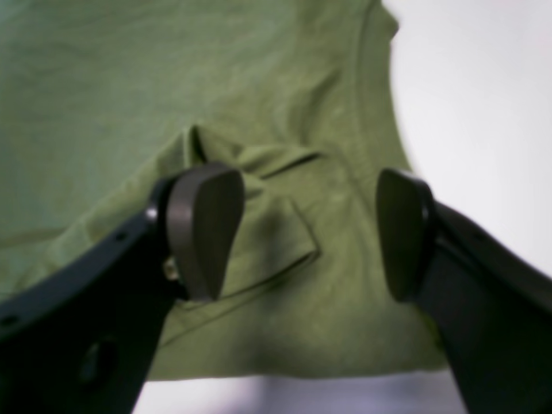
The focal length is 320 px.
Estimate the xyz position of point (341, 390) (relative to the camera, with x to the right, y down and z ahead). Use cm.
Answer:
(3.8, 10.6, 17.8)

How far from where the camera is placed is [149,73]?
0.269 metres

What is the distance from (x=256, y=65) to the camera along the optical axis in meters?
0.239

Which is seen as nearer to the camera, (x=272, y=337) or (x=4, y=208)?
(x=272, y=337)

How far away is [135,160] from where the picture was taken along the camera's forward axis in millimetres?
247

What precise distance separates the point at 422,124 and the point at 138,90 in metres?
0.222

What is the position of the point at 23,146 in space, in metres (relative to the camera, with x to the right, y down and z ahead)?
(-0.212, -0.051, 0.282)

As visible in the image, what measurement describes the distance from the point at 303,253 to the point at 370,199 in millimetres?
53

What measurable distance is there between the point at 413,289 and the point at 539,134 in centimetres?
16.5

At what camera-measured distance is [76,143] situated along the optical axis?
0.882 feet

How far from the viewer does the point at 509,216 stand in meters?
0.173

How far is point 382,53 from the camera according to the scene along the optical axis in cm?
21.6

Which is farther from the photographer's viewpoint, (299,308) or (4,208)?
(4,208)

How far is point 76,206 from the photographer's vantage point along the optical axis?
0.253 meters

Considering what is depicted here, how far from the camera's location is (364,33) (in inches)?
8.70

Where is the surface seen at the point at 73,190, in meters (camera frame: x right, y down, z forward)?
(-0.156, -0.013, 0.258)

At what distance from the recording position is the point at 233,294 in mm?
196

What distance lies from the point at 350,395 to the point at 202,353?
93 millimetres

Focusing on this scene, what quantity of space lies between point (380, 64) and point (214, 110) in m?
0.124

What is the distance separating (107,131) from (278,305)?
0.196 metres
